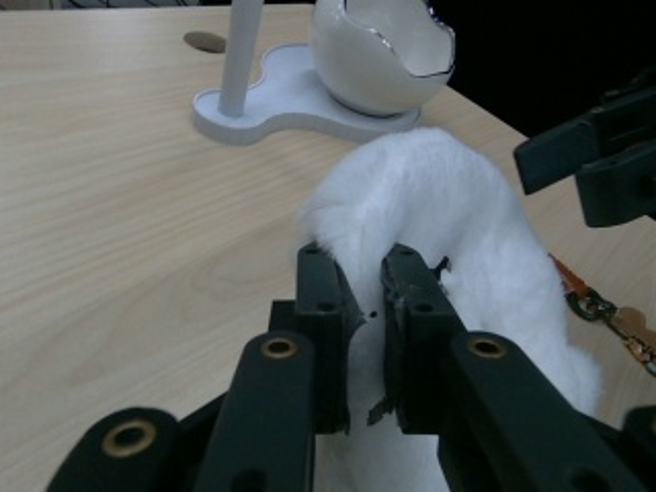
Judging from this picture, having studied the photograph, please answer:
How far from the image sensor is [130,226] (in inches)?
10.16

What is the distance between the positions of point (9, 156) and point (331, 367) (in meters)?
0.281

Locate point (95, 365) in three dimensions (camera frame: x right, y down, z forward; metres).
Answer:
(-0.105, 0.054, 0.197)

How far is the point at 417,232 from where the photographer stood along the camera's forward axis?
0.481ft

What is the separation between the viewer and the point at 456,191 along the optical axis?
0.525 feet

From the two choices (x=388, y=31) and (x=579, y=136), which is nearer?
(x=579, y=136)

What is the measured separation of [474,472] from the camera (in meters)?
0.067

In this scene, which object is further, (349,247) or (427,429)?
(349,247)

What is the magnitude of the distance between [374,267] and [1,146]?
0.277m

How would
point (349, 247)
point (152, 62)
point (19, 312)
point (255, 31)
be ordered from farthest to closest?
point (152, 62) → point (255, 31) → point (19, 312) → point (349, 247)

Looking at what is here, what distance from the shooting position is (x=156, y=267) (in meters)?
0.244

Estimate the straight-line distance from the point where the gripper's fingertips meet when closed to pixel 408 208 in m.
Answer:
0.037

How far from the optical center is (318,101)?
40.3cm

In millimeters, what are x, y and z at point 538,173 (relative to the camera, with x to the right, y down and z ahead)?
(99, -34, 210)

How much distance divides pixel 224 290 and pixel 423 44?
273 millimetres

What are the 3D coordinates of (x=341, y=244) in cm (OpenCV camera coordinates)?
(0.3, 0.0, 11.2)

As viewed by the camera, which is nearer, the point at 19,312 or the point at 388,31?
the point at 19,312

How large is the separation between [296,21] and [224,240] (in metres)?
0.415

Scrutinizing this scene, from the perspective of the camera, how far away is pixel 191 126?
0.346 metres

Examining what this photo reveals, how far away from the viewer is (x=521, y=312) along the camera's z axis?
17.0 cm

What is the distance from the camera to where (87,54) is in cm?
37.5

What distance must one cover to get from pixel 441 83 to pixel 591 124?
20.0cm

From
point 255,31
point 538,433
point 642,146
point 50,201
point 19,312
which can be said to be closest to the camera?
point 538,433

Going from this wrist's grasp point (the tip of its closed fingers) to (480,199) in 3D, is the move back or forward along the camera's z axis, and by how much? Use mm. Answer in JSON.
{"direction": "forward", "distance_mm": 54}

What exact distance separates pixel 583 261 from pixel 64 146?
40.4 centimetres

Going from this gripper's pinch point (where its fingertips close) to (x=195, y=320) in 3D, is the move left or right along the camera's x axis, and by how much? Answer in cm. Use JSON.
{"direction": "left", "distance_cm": 7.6}

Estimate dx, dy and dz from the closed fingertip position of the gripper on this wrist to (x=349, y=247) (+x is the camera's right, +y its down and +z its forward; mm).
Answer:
(-2, -7, -2)
